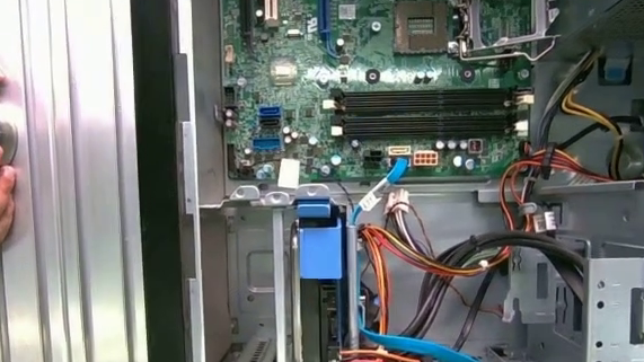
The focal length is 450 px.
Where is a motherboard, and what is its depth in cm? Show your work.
Position in the image: (346, 80)
Edges: (223, 72), (530, 72)
Span in the image = 530 - 223 = 307 px
True span: about 24.5 cm
Depth = focal length * true span / span in the image = 450 * 24.5 / 307 = 35.9 cm
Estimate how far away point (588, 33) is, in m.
0.304
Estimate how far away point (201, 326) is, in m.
0.224
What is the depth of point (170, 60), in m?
0.208
